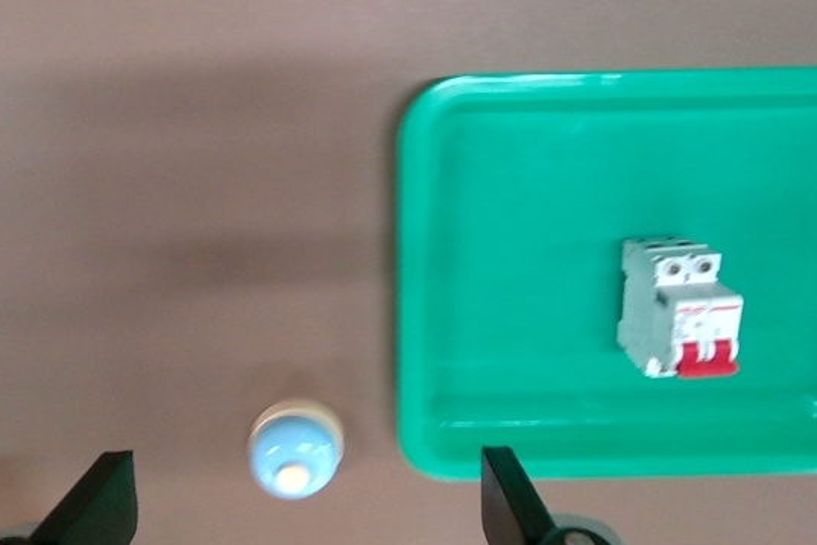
Q1. How wide does the hand have to open to take the breaker? In centimeters, please. Use a full sentence.
A1. The breaker measures 6.7cm across.

Q2. Of the breaker and the tray, which lies nearer to the camera? Use a full sentence.
A2. Of the breaker and the tray, nearest the camera position is the breaker.

